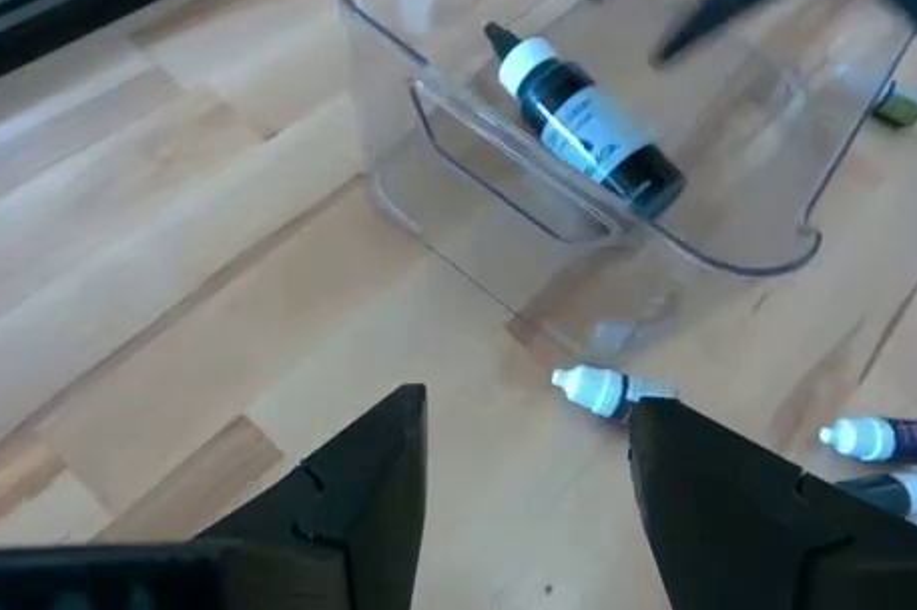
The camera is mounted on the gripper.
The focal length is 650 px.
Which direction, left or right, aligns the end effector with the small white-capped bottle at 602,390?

Right, I think.

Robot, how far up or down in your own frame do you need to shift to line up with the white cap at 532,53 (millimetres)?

Jog 62 millimetres up.

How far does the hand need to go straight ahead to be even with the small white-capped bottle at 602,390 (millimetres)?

126 millimetres in the pointing direction.

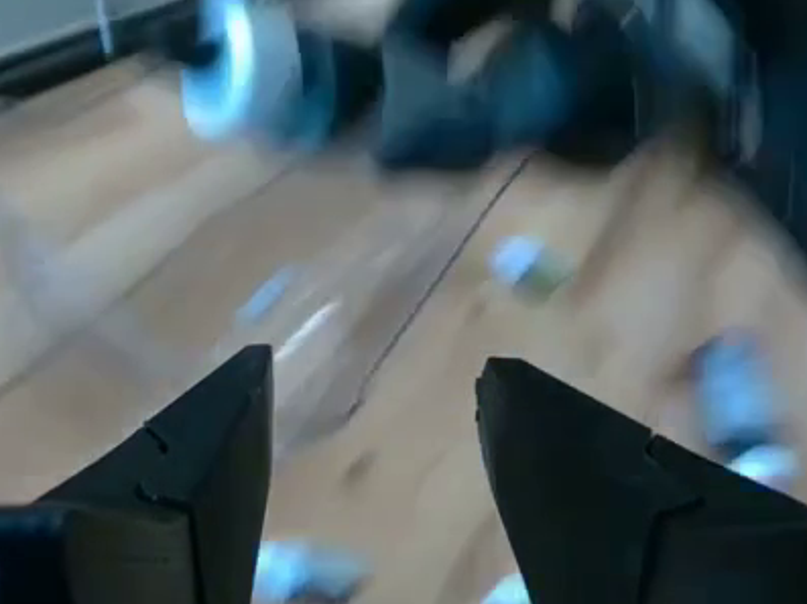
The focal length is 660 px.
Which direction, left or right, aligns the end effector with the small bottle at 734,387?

Right, I think.

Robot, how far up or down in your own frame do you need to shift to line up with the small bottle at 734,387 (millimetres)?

Jog 168 millimetres down.

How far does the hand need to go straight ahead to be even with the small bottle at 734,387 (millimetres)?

281 millimetres in the pointing direction.

